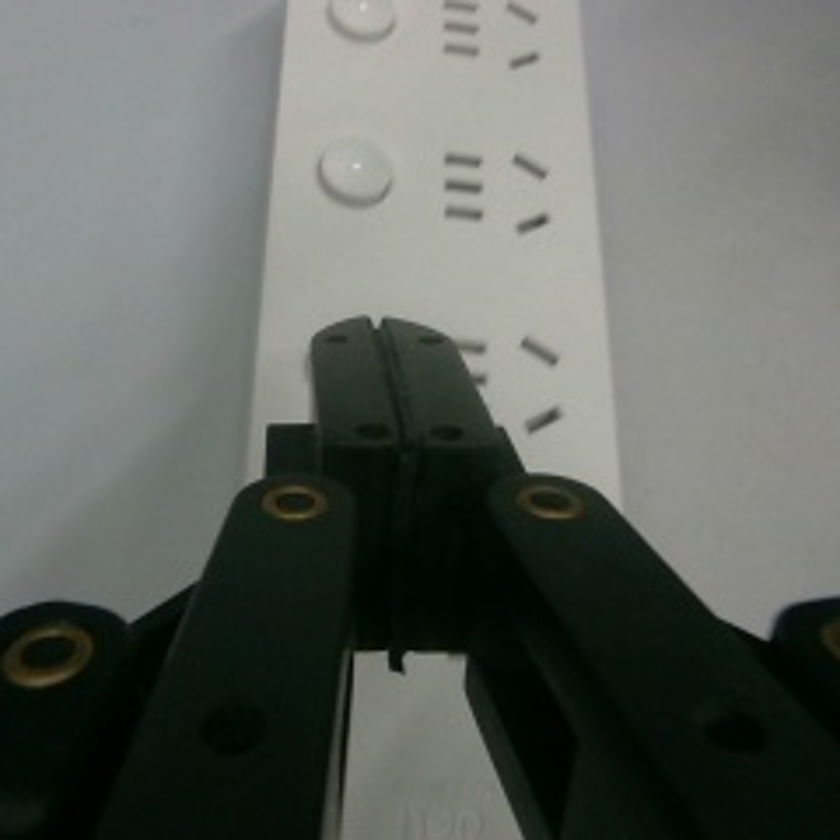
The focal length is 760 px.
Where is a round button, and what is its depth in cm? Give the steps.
Location: (355, 169)
Opposite edges: (320, 173), (390, 173)
Apparent size = 390 - 320 = 70 px
Real size ≈ 1.4 cm
Distance from the camera = focal length * real size / apparent size = 760 * 1.4 / 70 = 15.2 cm
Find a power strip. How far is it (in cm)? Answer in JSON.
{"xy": [432, 176], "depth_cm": 15.6}
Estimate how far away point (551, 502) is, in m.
0.076
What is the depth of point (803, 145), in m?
0.210
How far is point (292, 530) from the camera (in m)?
0.071
